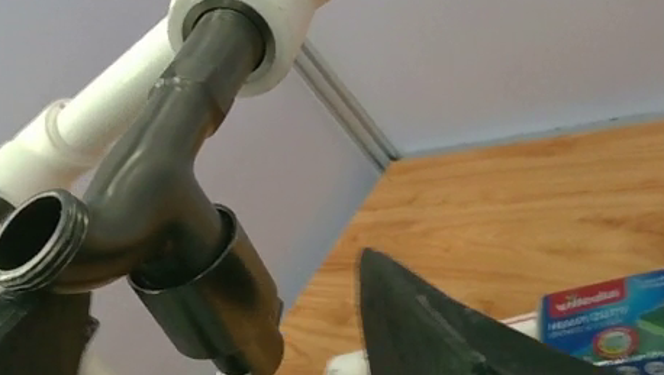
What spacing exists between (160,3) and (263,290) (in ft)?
2.39

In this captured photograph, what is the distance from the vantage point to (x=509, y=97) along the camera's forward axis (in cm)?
77.6

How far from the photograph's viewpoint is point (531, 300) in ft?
1.90

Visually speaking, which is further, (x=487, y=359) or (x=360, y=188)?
(x=360, y=188)

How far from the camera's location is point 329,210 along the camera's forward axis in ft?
3.05

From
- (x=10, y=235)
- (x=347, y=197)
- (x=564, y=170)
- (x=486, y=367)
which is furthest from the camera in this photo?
(x=347, y=197)

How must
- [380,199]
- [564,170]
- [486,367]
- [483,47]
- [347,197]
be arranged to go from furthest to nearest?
1. [347,197]
2. [380,199]
3. [483,47]
4. [564,170]
5. [486,367]

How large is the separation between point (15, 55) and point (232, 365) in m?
0.66

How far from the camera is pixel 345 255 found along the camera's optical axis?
2.706 ft

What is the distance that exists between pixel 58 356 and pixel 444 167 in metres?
0.75

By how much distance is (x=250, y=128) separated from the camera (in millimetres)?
857

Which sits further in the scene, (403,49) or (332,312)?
(403,49)

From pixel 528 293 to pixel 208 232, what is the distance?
1.656ft

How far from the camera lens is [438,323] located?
100 mm

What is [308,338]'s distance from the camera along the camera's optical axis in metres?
0.74

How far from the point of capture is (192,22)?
17.5 cm

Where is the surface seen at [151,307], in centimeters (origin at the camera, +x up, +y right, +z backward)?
(-2.6, -3.8, -12.8)

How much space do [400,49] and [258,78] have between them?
66.8 centimetres

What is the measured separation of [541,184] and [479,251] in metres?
0.10

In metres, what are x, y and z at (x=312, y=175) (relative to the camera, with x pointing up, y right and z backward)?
(0.017, -0.031, -0.916)

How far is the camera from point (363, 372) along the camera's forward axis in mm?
600

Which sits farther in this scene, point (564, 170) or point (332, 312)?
point (332, 312)

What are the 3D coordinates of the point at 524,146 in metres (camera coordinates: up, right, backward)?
(0.047, 0.217, -0.762)
